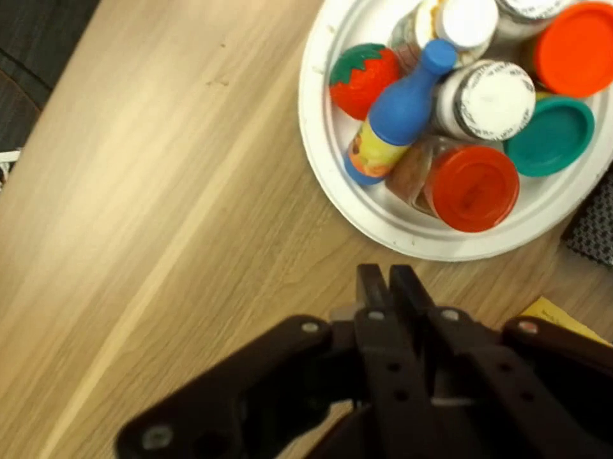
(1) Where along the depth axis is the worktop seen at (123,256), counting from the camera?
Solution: 34.6 cm
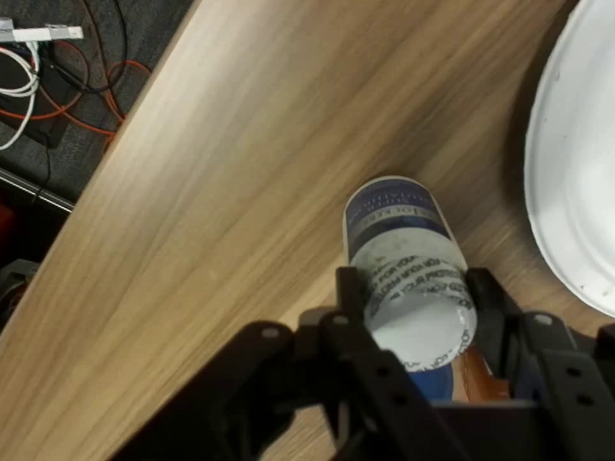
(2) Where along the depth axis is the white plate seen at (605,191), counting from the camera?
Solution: 20.8 cm
